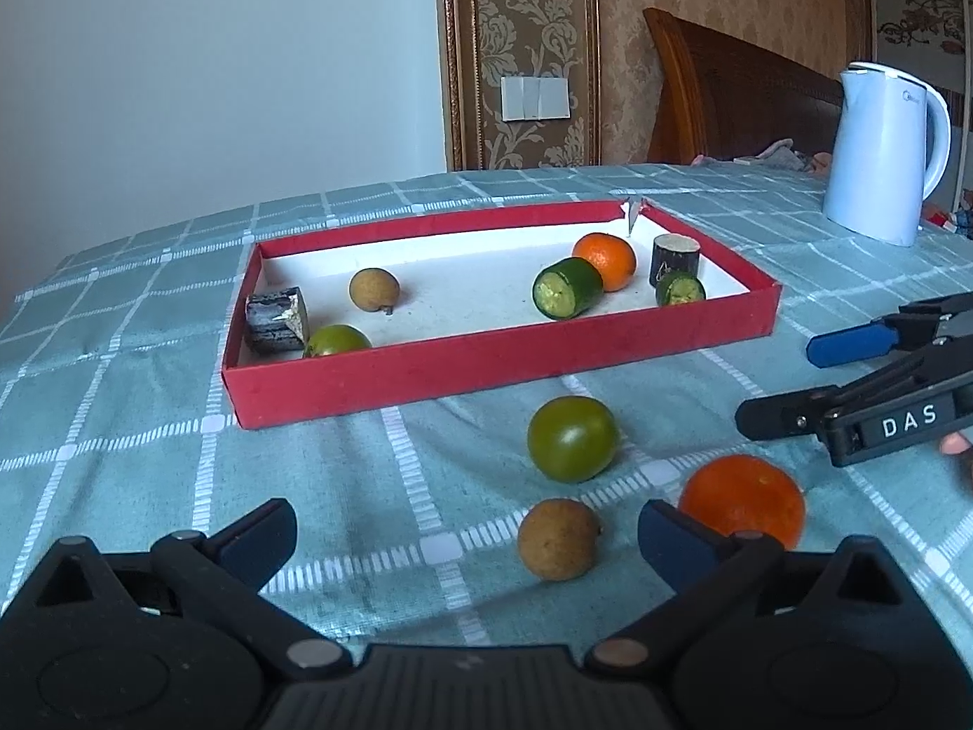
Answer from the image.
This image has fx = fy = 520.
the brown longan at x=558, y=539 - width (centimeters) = 2.5
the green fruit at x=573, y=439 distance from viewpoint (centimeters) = 18.4
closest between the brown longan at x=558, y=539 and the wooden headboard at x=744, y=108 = brown longan
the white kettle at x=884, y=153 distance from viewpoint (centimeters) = 45.6
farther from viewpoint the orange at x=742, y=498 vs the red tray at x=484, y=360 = red tray
